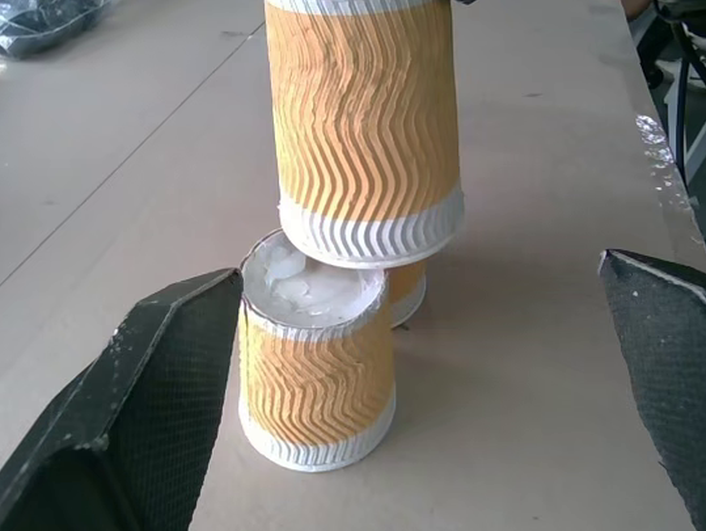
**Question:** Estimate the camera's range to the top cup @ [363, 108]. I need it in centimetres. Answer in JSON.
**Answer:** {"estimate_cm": 14.5}

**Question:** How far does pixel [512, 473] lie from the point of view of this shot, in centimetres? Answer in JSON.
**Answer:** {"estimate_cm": 21.5}

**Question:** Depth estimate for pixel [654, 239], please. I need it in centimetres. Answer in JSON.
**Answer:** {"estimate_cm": 31.8}

